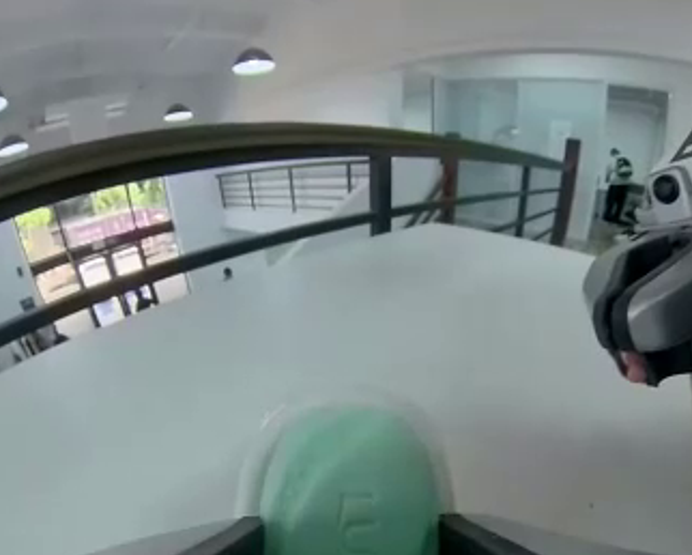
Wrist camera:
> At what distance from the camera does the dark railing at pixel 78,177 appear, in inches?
around 18.3 inches
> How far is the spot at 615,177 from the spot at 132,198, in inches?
around 351.8 inches
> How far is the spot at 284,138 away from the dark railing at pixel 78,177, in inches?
around 17.1 inches
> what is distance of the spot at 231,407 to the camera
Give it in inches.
around 10.0 inches
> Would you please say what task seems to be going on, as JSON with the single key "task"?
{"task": "handling a rounded green object with a gripper at a white surface"}
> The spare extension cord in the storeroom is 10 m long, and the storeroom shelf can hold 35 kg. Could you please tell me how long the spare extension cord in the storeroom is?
The spare extension cord is 10 m long.
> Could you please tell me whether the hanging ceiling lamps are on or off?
Switched on
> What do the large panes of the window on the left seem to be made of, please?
Clear glass
